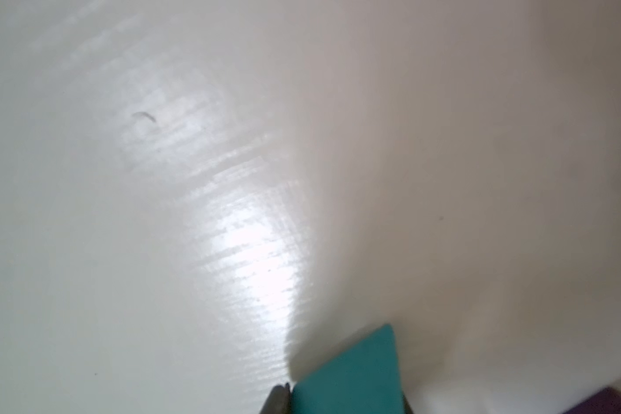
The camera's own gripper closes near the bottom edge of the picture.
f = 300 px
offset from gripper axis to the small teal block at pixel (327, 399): Left by 0.3cm / up by 1.1cm.
